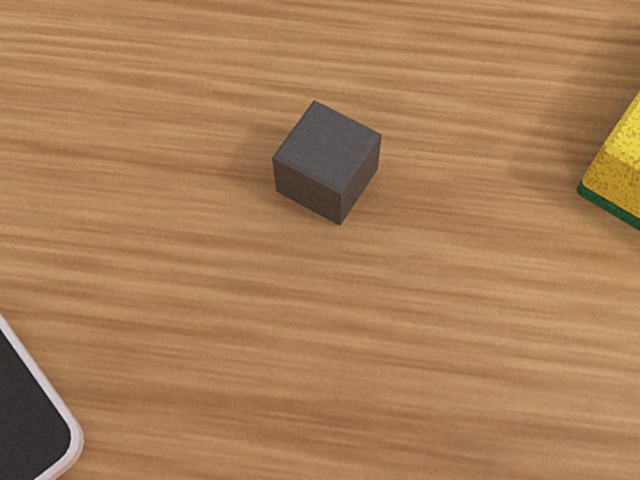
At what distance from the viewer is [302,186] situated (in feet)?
0.889

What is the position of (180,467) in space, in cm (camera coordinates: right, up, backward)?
(-4.4, -7.2, -24.9)

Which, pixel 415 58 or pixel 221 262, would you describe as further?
pixel 415 58

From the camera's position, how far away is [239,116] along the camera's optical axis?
0.303 meters

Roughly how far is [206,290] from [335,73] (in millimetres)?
102

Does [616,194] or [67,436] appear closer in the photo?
[67,436]

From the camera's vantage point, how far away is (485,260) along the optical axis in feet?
0.910

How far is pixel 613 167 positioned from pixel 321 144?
98 millimetres

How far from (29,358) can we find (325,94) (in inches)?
5.73

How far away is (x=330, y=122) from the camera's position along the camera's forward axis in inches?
10.60

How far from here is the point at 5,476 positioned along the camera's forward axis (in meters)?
0.241

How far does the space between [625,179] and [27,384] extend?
0.208 meters

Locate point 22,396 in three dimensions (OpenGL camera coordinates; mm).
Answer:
(-95, -50, -251)

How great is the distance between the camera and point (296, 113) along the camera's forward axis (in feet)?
0.995

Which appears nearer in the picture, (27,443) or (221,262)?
(27,443)

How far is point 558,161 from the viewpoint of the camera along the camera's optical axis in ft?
0.962

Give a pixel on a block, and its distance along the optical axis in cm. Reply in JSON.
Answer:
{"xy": [326, 162], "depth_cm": 26.3}

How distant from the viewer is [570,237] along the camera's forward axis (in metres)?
0.281
